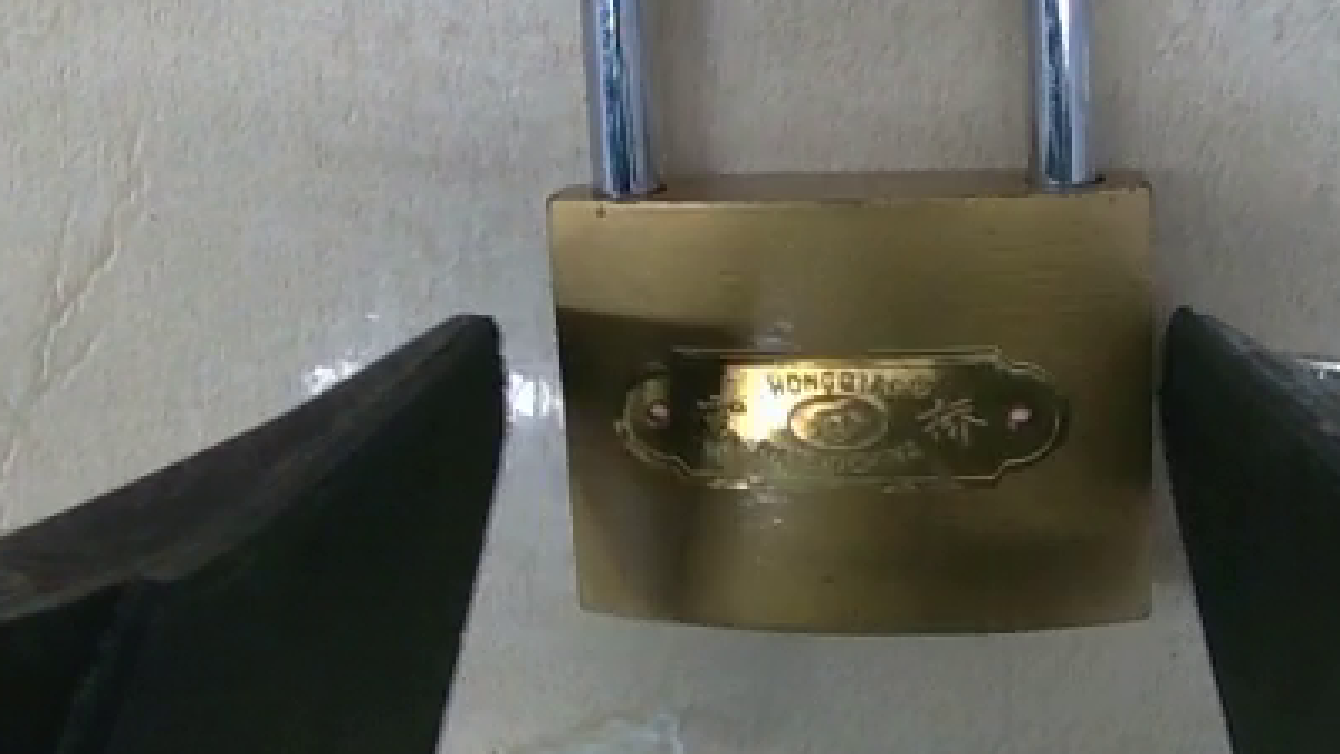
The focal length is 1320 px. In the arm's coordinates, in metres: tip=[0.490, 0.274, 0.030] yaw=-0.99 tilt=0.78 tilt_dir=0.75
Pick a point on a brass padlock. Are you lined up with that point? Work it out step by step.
Brass padlock: pixel (855, 393)
Where the gripper would land, going straight down: (828, 346)
Offset right in the image ≈ 0.005 m
Offset up in the image ≈ -0.003 m
Image right, in the arm's axes = (cos(yaw), sin(yaw)) = (cos(-0.99), sin(-0.99)) = (0.549, -0.836)
Image up, in the arm's axes = (-sin(yaw), cos(yaw)) = (0.836, 0.549)
Move = offset right × image right + offset up × image up = 0.005 × (0.549, -0.836) + (-0.003) × (0.836, 0.549) = (0.000, -0.006) m
Target = tip + move = (0.490, 0.274) + (0.000, -0.006) = (0.490, 0.268) m
Distance to move = √(0.000² + (-0.006)²) = 0.006 m
Lined up (within 0.02 m)? 0.006 < 0.02, so yes
